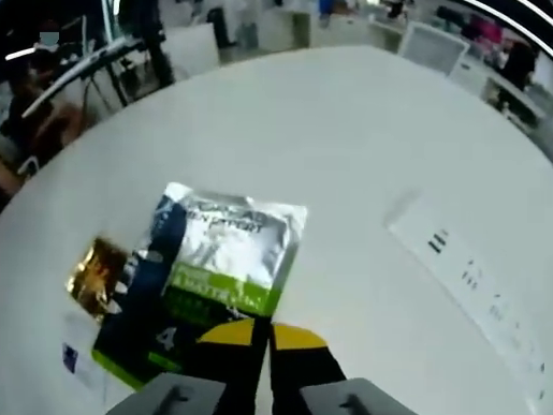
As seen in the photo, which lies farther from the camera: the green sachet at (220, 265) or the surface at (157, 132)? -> The surface at (157, 132) sits farther back.
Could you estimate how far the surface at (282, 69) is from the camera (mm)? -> About 387 millimeters from the camera.
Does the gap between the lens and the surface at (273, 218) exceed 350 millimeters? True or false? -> False
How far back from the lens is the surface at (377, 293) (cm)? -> Close to 13.0 centimeters.
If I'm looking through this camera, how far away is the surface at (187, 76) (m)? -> 1.430 meters, roughly.
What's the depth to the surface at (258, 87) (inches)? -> Roughly 12.9 inches.
